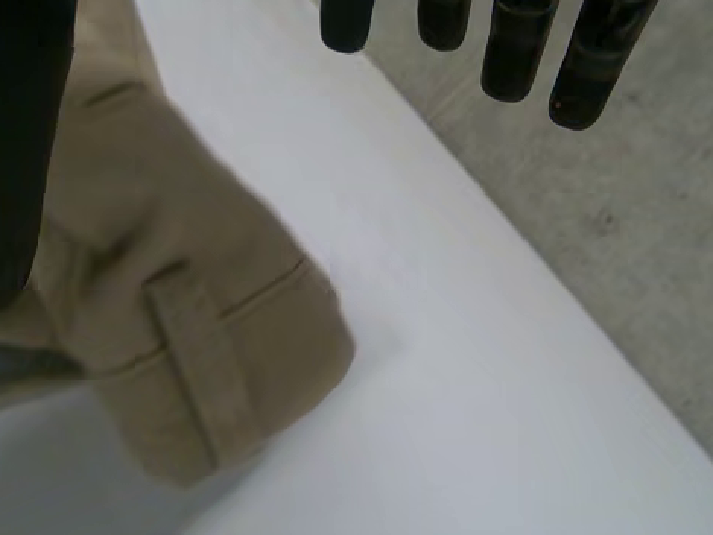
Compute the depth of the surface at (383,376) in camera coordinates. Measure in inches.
13.1

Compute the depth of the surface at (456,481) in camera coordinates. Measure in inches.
12.1

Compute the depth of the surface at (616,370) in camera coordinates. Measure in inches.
22.7

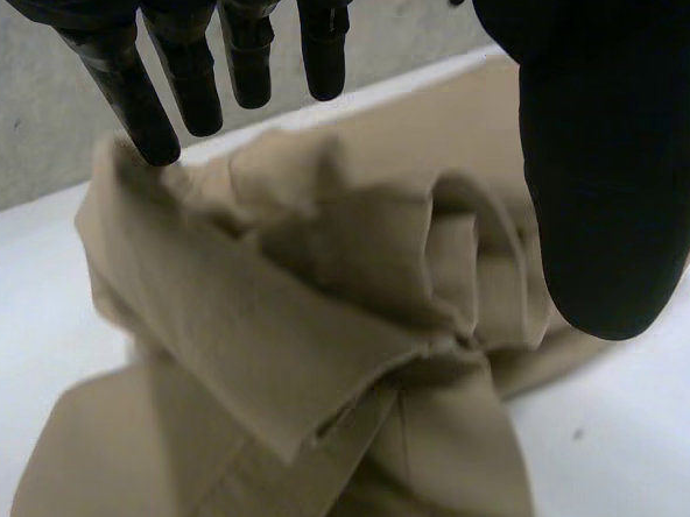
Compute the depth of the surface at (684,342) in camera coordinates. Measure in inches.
11.6

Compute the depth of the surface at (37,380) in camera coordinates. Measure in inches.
10.9

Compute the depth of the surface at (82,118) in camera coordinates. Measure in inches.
25.0

